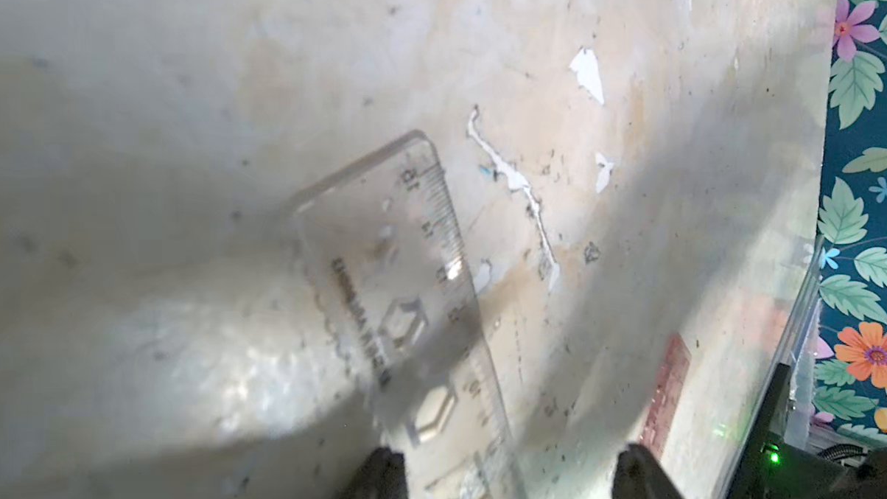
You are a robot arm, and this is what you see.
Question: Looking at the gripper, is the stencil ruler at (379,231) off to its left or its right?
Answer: Left

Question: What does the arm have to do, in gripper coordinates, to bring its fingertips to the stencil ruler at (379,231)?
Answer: Left 2.4 cm; up 4.4 cm; forward 1.1 cm

